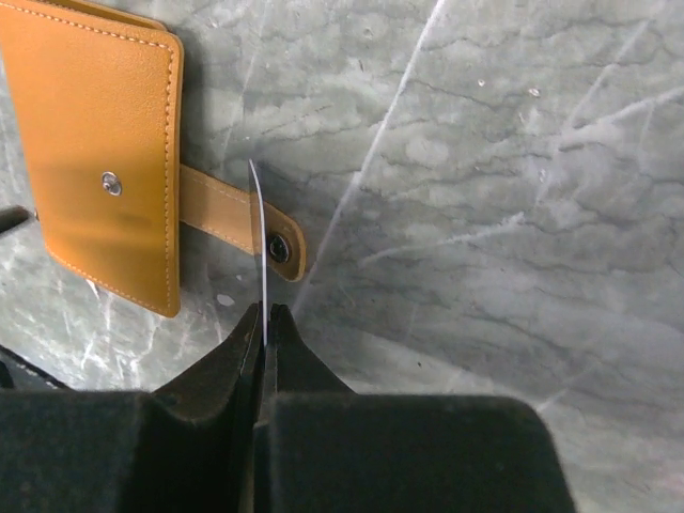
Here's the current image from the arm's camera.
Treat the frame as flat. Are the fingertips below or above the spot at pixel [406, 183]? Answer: Below.
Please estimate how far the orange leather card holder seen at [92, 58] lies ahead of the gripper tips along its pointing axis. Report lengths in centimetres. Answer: 5.2 cm.
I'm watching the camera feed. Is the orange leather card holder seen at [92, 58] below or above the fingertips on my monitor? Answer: Above.
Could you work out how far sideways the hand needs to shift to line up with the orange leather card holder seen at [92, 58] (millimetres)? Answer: Left 53 mm.
